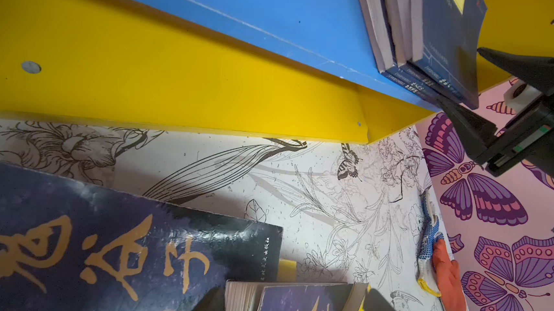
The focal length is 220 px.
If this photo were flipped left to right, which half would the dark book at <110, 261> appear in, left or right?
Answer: right
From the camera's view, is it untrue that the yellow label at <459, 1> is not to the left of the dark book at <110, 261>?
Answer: no
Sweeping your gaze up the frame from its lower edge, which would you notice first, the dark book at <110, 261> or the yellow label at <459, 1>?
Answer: the dark book
